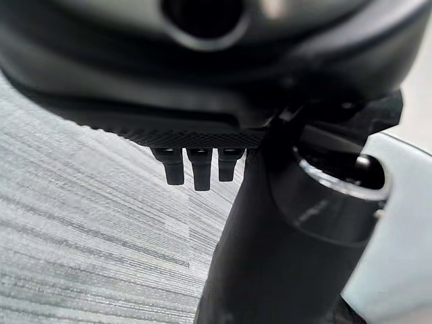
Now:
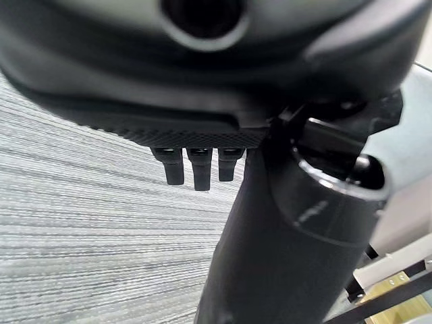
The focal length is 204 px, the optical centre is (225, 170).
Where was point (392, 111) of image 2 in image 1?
on the gripper
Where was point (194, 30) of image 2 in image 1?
on the gripper
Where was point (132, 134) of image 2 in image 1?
on the gripper
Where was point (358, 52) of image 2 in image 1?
on the gripper
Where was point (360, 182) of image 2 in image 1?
on the gripper
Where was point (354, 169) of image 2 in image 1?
on the gripper
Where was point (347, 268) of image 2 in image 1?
on the gripper
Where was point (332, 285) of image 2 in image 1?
on the gripper
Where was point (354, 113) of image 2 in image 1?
on the gripper
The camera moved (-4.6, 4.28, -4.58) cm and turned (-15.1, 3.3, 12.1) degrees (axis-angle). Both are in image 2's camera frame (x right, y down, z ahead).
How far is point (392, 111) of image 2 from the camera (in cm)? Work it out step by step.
Match in image 1: it moves with the camera, so can't triangulate
Depth ≈ 6.1 cm
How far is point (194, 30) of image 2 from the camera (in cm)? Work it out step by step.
Match in image 1: it moves with the camera, so can't triangulate
Depth ≈ 4.3 cm
